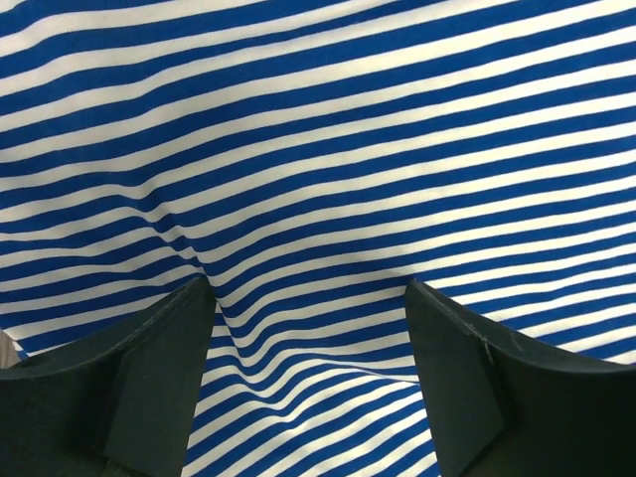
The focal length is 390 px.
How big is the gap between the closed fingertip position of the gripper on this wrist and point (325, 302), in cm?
1.0

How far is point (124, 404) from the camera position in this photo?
0.077 metres

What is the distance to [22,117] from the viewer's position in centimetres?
12.0

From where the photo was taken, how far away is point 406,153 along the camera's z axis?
5.02 inches

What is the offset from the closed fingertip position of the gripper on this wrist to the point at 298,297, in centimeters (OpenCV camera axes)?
(-0.5, 0.4, 0.4)

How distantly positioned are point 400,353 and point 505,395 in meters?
0.095

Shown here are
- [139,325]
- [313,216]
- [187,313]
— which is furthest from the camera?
[313,216]

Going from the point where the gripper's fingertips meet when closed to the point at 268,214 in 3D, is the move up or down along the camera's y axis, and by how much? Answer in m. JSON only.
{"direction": "up", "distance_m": 0.027}

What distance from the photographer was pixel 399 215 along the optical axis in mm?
137

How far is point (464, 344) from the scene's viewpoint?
0.091m

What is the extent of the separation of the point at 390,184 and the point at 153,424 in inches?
3.85

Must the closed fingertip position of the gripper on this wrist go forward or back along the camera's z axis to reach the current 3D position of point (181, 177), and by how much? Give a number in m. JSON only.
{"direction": "back", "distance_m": 0.021}

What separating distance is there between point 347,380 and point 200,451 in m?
0.085

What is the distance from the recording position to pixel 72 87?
11.7 centimetres

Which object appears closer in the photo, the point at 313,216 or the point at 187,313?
the point at 187,313

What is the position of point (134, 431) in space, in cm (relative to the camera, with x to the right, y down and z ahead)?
(-3.9, 4.1, 8.2)

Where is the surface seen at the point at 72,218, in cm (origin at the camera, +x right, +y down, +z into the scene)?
(-8.7, -0.8, 13.7)

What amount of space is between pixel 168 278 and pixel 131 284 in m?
0.015

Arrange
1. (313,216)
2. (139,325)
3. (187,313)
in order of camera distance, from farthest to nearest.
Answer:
(313,216), (187,313), (139,325)

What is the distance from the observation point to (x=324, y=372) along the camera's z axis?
17.3cm

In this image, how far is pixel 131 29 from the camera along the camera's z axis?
10.9cm

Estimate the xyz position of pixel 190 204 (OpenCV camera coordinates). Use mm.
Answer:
(-44, -12, 132)

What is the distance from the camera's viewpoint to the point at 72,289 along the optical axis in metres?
0.150

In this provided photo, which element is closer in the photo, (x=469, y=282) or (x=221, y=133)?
(x=221, y=133)

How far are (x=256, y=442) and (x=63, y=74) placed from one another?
0.176m

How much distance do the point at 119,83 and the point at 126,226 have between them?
0.048 meters

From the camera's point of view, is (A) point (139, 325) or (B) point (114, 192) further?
(B) point (114, 192)
